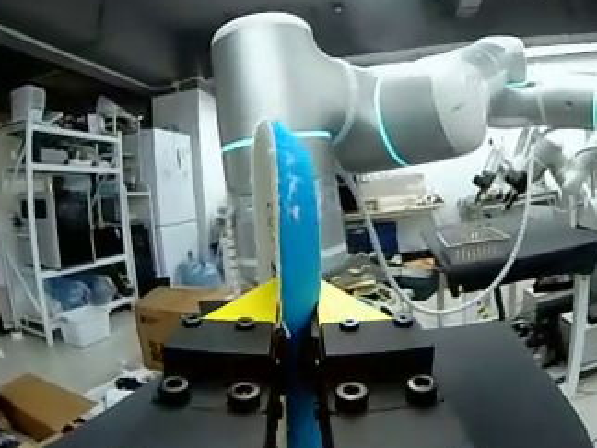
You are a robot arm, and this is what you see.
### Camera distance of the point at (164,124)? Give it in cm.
511.7 centimetres

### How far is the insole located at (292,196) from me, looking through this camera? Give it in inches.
4.1 inches

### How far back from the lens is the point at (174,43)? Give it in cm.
487.9 centimetres

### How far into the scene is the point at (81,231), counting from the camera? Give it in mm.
3031 millimetres

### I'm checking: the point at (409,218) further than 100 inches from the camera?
Yep

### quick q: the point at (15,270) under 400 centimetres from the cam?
Yep

